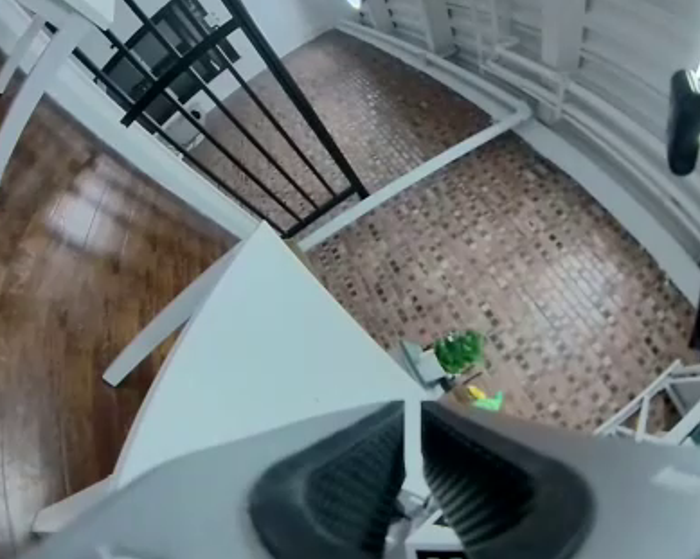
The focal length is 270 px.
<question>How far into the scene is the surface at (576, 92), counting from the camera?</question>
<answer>1.13 m.</answer>
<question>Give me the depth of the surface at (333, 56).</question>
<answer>3.75 m.</answer>
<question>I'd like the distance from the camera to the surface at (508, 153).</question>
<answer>1.78 m.</answer>
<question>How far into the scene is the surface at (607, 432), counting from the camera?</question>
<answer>0.91 m.</answer>
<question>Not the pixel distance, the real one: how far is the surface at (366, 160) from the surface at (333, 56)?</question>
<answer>2.94 m.</answer>
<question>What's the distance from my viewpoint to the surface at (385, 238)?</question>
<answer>2.01 m.</answer>
